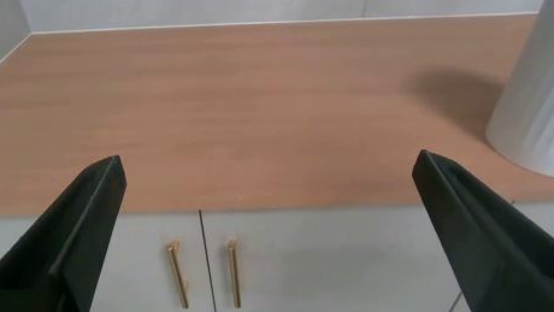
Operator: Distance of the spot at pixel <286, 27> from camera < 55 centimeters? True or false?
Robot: false
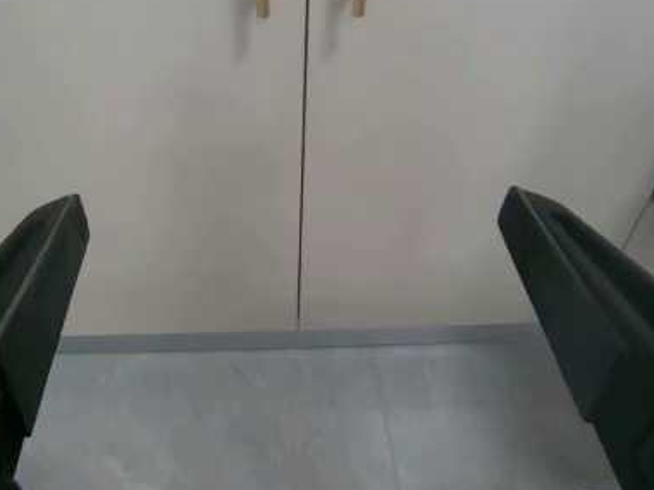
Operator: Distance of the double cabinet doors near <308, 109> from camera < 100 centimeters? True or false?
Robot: true
